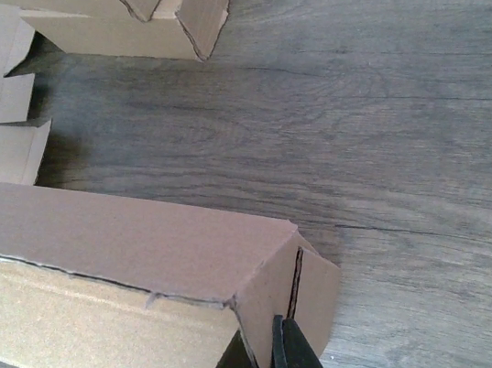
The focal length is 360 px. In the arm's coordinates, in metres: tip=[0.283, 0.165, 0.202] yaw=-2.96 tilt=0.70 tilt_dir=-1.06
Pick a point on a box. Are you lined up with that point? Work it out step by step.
Box: pixel (187, 21)
Spot straight below the gripper: (331, 308)
Error right in the picture ≈ -0.111 m
Error up in the picture ≈ 0.241 m
Picture right, in the arm's axes = (cos(yaw), sin(yaw)) = (cos(-2.96), sin(-2.96)) = (-0.984, -0.181)
Picture up, in the arm's axes = (-sin(yaw), cos(yaw)) = (0.181, -0.984)
Move = error right × picture right + error up × picture up = -0.111 × (-0.984, -0.181) + 0.241 × (0.181, -0.984) = (0.153, -0.217) m
Target = tip + move = (0.283, 0.165) + (0.153, -0.217) = (0.436, -0.052) m
Distance to move = √(0.153² + (-0.217)²) = 0.266 m
Lined up (within 0.02 m)? 0.266 ≥ 0.02, so no
